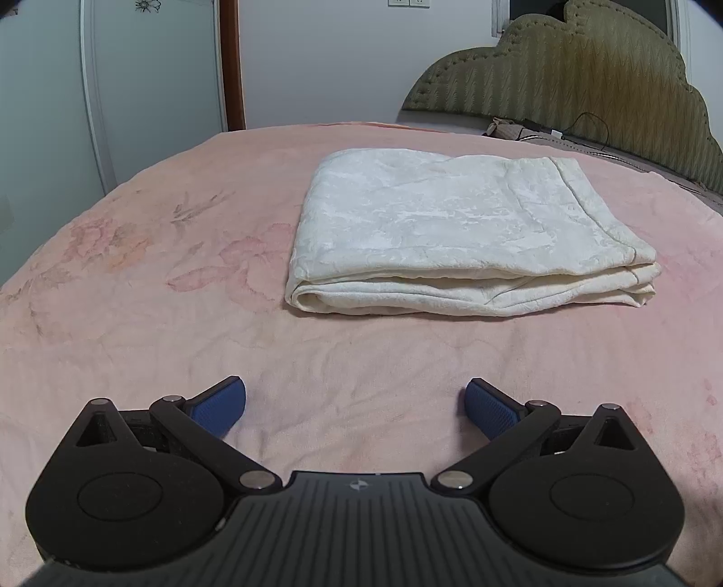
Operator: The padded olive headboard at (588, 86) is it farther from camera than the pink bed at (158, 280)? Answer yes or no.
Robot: Yes
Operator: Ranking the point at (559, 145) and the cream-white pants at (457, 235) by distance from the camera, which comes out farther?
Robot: point at (559, 145)
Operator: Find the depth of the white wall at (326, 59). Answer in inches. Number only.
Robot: 45.9
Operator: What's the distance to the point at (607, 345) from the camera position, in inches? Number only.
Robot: 6.4
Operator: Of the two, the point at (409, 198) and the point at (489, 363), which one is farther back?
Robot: point at (409, 198)
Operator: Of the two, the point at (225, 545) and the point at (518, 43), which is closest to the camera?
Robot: point at (225, 545)
